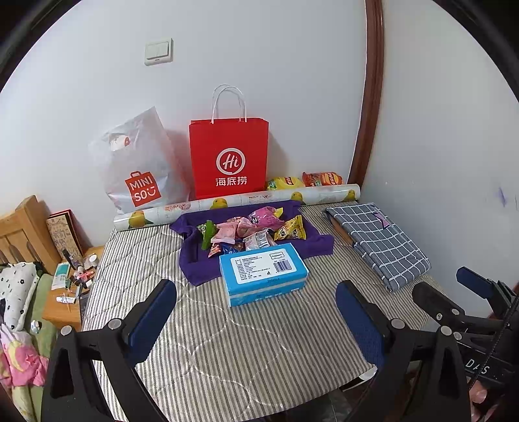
(1) What should the robot do to move the blue tissue pack @ column 263, row 273 to where the white Miniso bag @ column 134, row 158 is? Give the distances along the camera's left/right, up/down and forward/back. In centimetres, please. No need to be exact.
Solution: left 33 cm, up 26 cm and forward 7 cm
(2) Looking at the frame, which way is the purple cloth @ column 199, row 268 from the white Miniso bag @ column 134, row 158, up or down?
Solution: down
(3) Is the blue tissue pack more than 4 cm wide? (yes/no)
Solution: yes
